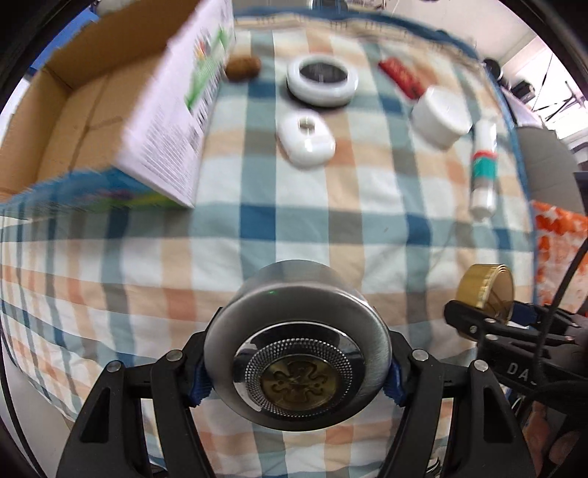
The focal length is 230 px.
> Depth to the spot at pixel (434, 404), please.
Its depth is about 4.4 cm.
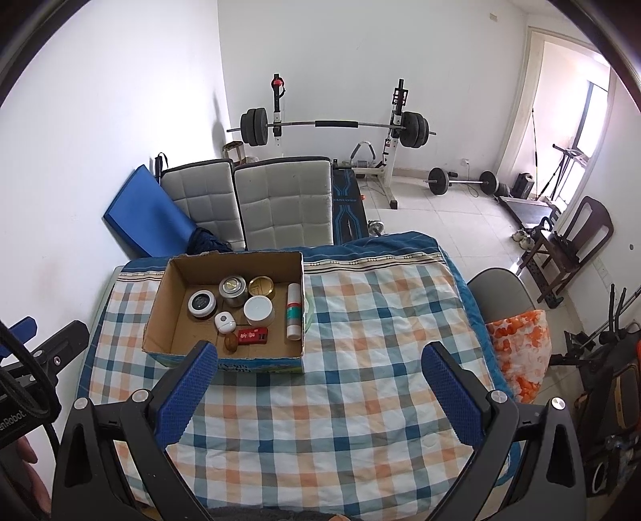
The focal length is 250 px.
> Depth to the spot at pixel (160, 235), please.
Its depth is about 86.9 cm.
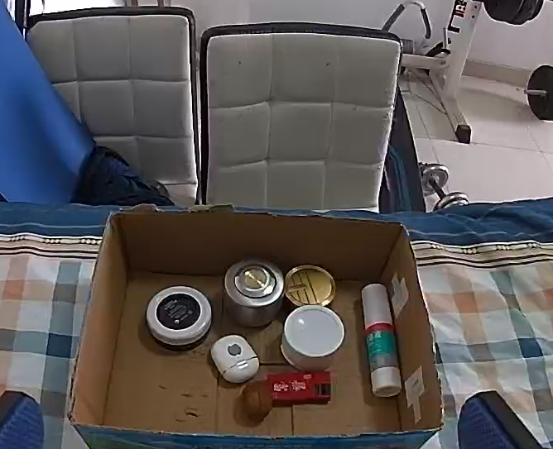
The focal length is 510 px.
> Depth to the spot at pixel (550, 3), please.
Its depth is about 217.8 cm.
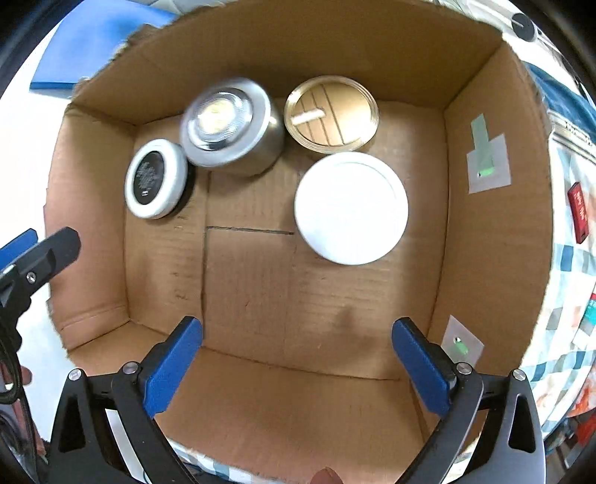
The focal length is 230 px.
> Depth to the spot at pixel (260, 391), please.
Its depth is about 15.6 cm.
